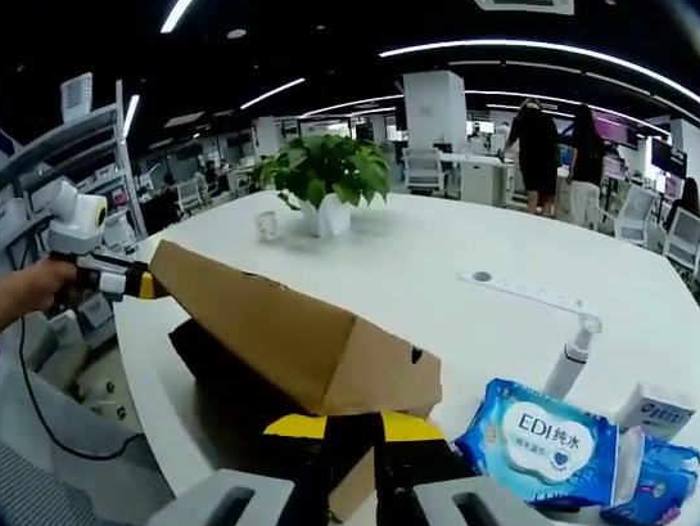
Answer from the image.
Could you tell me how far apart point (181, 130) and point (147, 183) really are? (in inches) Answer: It comes to 58.1 in.
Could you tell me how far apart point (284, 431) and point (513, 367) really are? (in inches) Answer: It comes to 12.9 in.
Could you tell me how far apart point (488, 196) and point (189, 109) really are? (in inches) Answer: It comes to 228.6 in.
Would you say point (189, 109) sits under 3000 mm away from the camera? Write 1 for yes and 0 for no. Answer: 0
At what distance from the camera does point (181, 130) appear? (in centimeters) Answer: About 498.9 cm from the camera.
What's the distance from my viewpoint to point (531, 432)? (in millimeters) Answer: Roughly 175 mm from the viewpoint.
